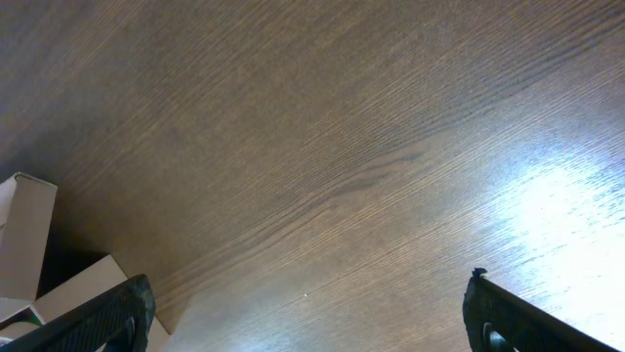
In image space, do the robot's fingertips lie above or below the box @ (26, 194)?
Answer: Below.
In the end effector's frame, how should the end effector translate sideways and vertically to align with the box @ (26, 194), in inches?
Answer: Left 12.3 in, down 3.6 in.
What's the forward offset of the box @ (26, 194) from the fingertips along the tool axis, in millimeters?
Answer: 230 mm.
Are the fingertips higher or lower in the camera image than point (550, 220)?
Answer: Lower.
